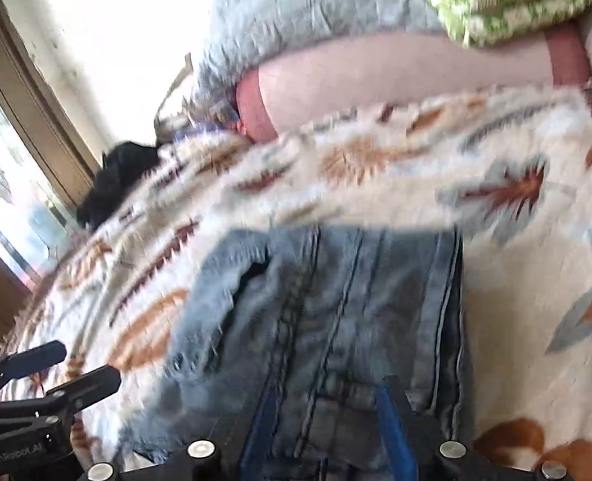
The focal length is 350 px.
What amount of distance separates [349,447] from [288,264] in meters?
0.137

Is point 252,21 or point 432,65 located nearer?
point 432,65

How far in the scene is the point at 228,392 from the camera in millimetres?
189

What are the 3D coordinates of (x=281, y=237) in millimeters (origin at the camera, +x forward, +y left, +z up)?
(284, 12, 3)

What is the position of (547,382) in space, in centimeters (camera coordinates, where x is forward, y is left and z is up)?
(15.4, -15.1, -8.0)

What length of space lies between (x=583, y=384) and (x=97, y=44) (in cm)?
157.5

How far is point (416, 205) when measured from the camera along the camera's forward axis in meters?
0.353

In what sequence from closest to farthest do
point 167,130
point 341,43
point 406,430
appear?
point 406,430
point 341,43
point 167,130

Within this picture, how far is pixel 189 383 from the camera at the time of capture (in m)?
0.224

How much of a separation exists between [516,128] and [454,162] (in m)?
0.129

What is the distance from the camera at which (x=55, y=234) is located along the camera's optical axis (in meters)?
1.144

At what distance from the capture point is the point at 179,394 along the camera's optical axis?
0.226 meters

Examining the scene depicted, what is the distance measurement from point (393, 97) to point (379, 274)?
550mm

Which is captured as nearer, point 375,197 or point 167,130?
point 375,197

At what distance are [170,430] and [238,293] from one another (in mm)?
106

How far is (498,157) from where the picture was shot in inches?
14.10

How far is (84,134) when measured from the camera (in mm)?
1259

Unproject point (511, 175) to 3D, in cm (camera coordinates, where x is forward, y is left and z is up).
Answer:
(32.4, -23.4, 8.0)

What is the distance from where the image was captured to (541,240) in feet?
0.788

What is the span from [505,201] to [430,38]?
0.450m

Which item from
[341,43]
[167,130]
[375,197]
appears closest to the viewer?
[375,197]

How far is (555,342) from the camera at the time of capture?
6.67 inches

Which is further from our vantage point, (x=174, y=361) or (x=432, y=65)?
(x=432, y=65)
